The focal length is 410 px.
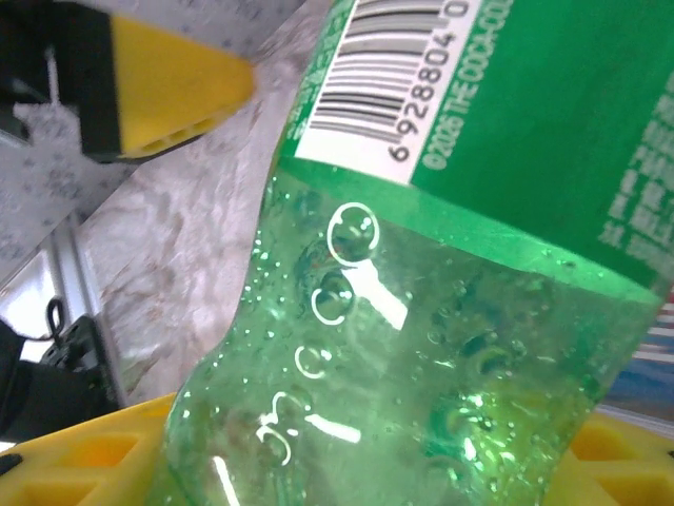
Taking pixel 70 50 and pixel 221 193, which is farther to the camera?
pixel 221 193

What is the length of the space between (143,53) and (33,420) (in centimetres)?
29.5

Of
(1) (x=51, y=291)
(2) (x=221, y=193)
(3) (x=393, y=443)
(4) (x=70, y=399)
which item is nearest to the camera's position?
(3) (x=393, y=443)

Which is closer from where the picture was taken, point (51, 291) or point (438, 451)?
point (438, 451)

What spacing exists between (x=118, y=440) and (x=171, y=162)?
0.479 meters

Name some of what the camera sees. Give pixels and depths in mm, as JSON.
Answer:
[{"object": "green plastic bottle", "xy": [453, 316], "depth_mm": 54}]

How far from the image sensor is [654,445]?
2.51 inches

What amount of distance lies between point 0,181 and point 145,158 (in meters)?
0.446

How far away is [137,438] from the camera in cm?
7.0

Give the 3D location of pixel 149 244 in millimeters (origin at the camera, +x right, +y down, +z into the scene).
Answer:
(-203, -10, 439)

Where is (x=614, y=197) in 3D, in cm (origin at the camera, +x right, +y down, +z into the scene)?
(3.5, -0.7, 5.2)

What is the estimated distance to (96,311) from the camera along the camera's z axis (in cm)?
42.9

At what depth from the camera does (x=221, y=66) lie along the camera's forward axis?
6.85 inches

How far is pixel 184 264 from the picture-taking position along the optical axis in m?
0.396

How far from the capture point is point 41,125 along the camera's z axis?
0.479 metres

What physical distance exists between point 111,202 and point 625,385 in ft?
1.822

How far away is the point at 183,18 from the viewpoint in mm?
504

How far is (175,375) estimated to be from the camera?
1.097 feet
